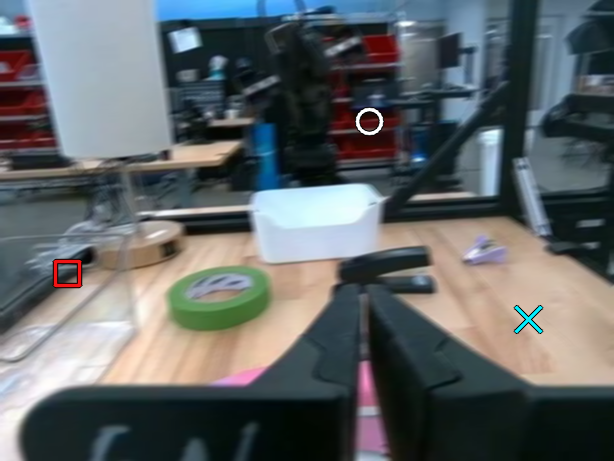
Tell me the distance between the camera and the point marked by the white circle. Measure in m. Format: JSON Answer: {"value_m": 4.49}
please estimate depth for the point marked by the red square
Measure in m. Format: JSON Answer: {"value_m": 0.63}
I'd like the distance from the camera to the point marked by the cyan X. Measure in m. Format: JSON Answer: {"value_m": 0.43}
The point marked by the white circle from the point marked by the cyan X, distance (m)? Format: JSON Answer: {"value_m": 4.28}
